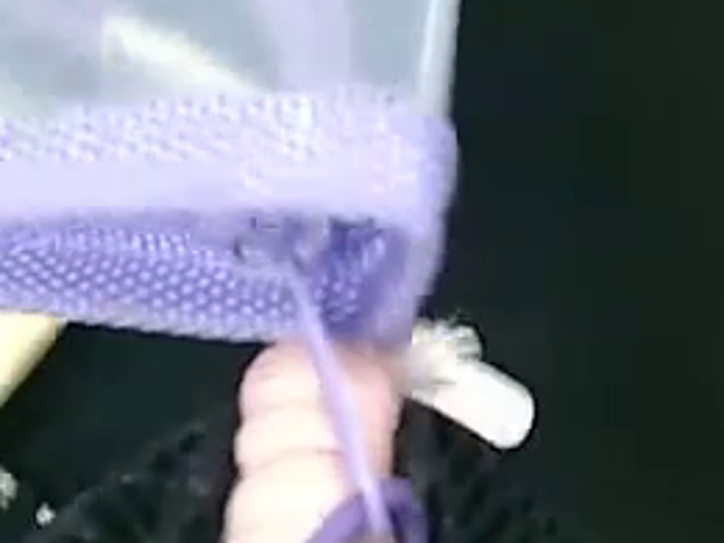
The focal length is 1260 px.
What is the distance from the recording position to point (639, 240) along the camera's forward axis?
26.5cm

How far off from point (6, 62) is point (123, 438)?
2.88 inches

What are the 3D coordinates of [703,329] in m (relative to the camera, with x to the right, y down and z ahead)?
(0.073, 0.013, 0.270)

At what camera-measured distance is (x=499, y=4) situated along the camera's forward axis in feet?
0.83

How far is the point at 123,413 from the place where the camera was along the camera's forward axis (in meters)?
0.24

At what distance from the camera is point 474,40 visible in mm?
253

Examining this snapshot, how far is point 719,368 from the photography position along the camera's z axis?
10.68 inches

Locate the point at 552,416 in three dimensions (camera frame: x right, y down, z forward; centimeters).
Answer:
(4.0, 3.0, 26.4)

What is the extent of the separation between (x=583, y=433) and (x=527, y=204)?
5.0cm

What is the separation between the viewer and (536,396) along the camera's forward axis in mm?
263

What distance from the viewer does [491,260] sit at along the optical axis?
25.8 centimetres

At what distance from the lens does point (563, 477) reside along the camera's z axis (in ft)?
0.87

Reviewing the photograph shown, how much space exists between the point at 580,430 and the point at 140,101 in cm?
11.3

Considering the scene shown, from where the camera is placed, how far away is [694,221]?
267 millimetres

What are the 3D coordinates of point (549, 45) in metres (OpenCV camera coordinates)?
(0.038, -0.046, 0.257)

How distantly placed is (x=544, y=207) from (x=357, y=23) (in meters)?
0.05
